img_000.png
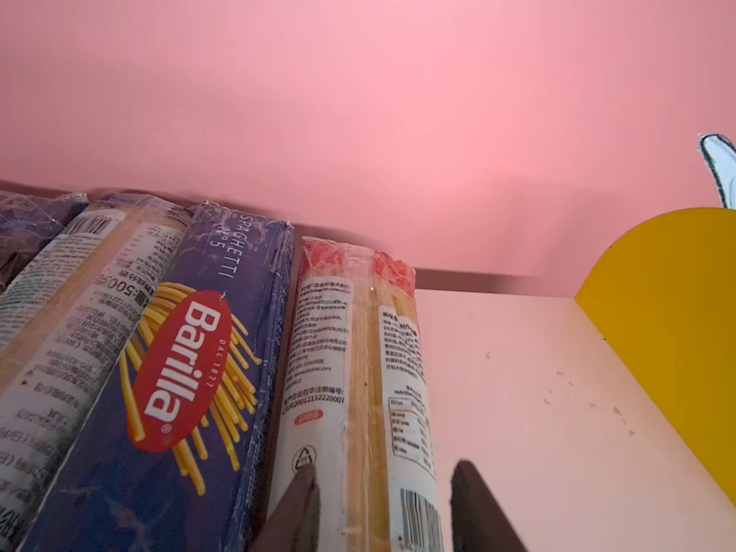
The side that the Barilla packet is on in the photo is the left.
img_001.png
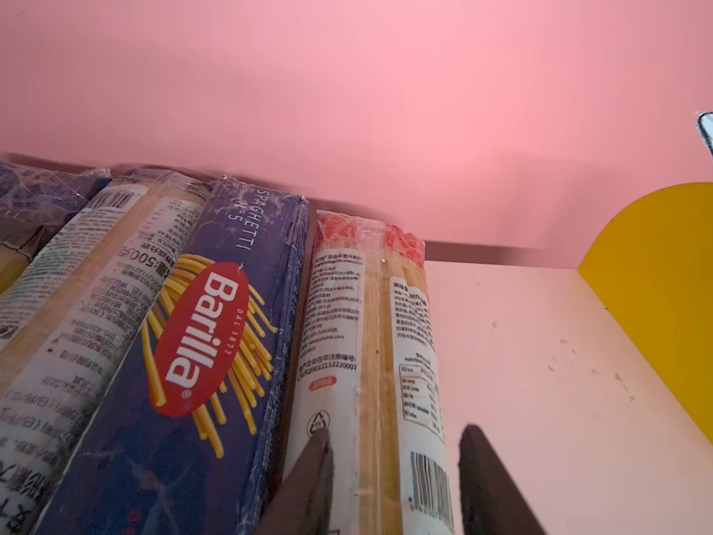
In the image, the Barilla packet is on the left.
